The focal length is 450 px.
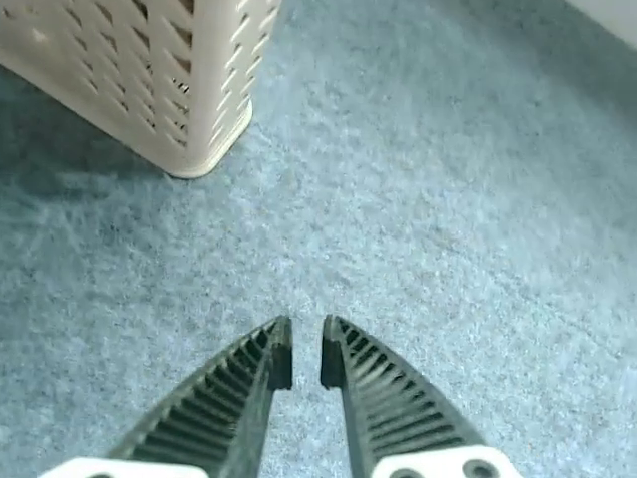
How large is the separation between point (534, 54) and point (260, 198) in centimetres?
26.4

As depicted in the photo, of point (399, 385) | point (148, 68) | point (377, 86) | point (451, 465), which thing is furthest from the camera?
point (377, 86)

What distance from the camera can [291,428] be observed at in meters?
0.232

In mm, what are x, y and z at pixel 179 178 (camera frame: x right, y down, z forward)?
(-77, -33, 254)

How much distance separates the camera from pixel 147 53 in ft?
0.563

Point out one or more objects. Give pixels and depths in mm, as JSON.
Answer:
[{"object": "basket", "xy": [167, 78], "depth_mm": 181}]

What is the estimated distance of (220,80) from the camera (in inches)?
7.35

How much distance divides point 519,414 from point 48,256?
273 mm

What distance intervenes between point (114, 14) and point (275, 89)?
13.5cm

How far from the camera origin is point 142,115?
0.219 m

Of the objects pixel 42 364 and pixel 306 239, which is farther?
pixel 306 239

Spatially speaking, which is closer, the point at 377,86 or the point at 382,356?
the point at 382,356

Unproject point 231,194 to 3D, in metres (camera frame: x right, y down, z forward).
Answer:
(-0.050, -0.025, 0.260)

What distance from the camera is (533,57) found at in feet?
1.194

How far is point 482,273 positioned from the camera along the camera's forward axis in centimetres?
29.2

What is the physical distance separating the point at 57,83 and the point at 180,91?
100mm

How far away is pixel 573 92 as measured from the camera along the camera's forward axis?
364mm

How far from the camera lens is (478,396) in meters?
0.265
